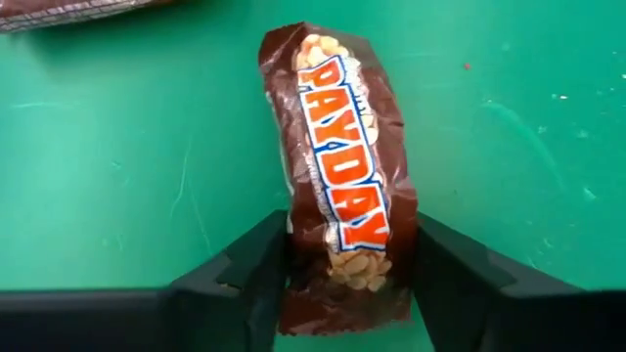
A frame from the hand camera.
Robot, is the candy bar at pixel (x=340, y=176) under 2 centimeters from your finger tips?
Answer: No.
